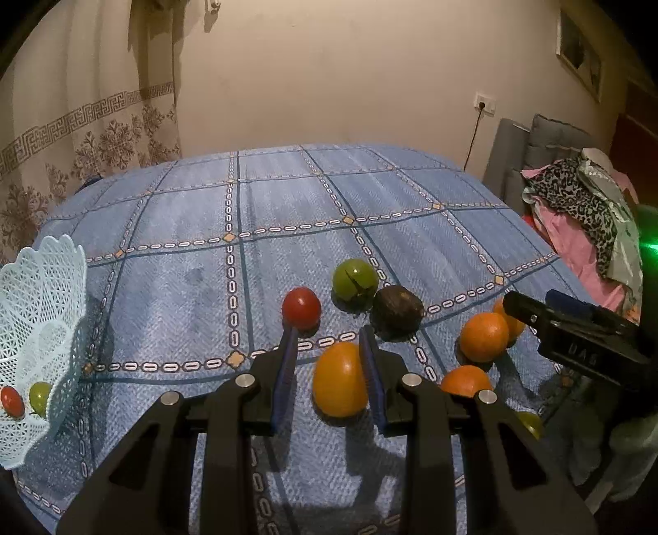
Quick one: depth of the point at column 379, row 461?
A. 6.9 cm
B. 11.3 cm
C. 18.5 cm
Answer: B
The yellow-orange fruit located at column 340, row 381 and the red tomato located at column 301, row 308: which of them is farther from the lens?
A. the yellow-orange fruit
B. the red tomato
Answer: B
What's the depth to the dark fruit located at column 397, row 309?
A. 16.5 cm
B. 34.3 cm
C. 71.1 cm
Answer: A
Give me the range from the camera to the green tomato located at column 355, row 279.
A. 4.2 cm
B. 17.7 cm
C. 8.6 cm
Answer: B
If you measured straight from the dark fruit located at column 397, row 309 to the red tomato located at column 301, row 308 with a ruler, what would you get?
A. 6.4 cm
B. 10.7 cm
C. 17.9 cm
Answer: A
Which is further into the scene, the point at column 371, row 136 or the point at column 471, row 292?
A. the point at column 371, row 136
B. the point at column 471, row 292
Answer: A
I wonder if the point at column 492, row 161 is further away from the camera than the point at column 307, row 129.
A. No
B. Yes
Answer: B
